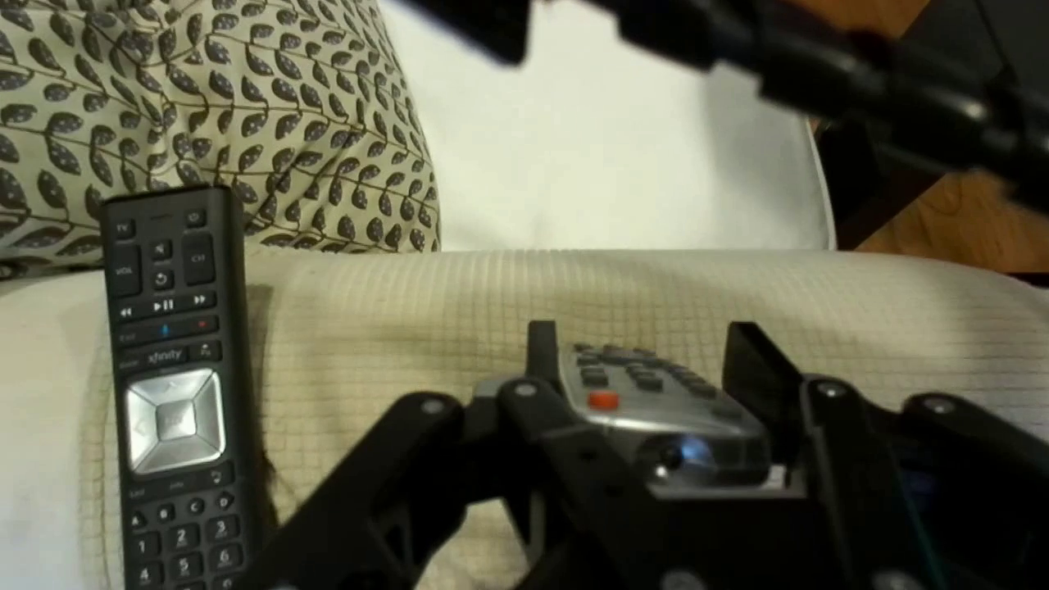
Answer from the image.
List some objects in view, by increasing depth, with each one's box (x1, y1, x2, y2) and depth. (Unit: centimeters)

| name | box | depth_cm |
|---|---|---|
| black remote control | [102, 188, 273, 590] | 21.3 |
| leaf patterned pillow | [0, 0, 440, 279] | 40.2 |
| white cushion | [382, 0, 835, 251] | 54.7 |

